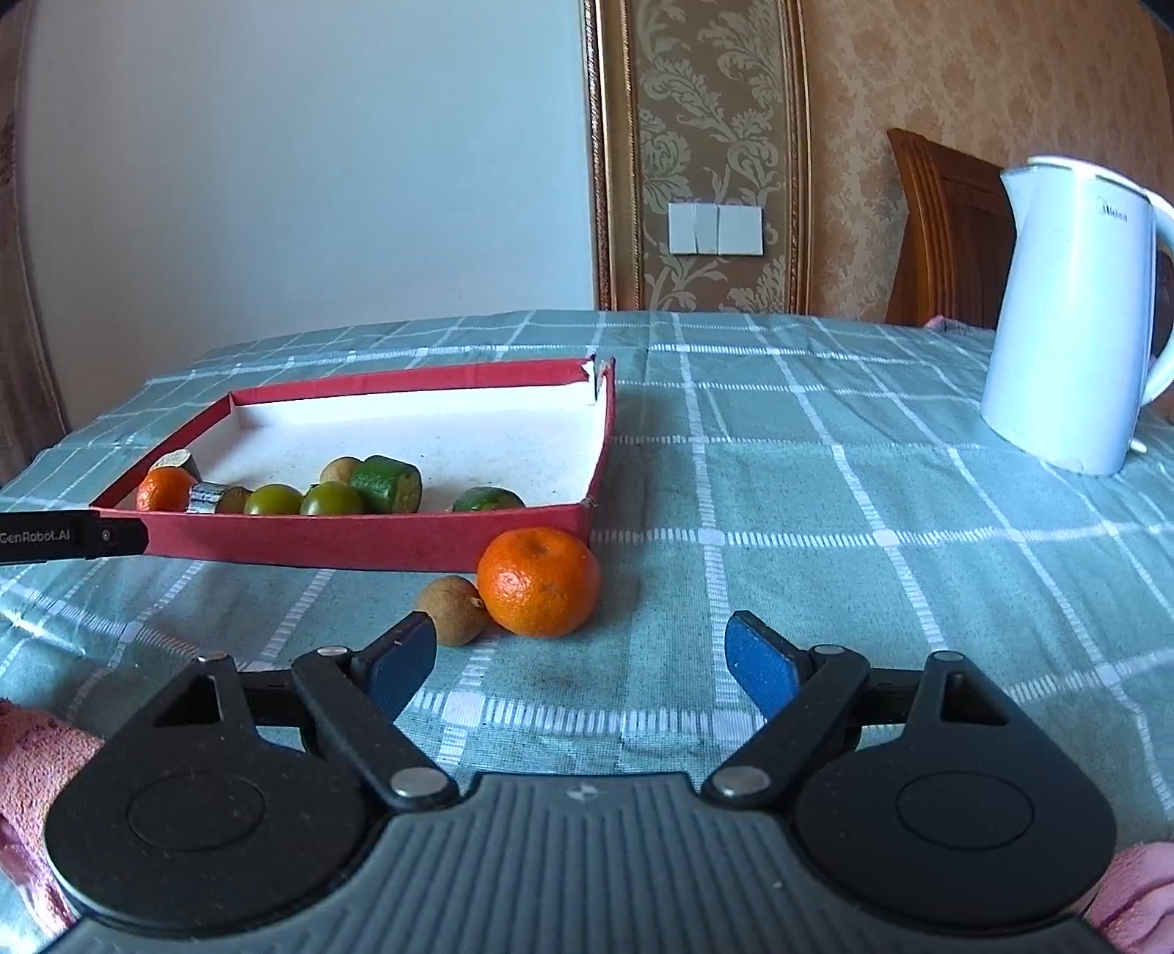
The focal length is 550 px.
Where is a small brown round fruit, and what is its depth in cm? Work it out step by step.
Location: (454, 604)
Endpoints: (433, 580), (472, 639)
Apparent span = √((472 − 433)² + (639 − 580)²) = 71 px
Real span ≈ 2.5 cm
Depth = focal length × real span ÷ apparent span = 550 × 2.5 ÷ 71 = 19.4 cm
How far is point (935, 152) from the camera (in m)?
0.785
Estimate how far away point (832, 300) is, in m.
0.963
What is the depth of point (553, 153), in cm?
77.3
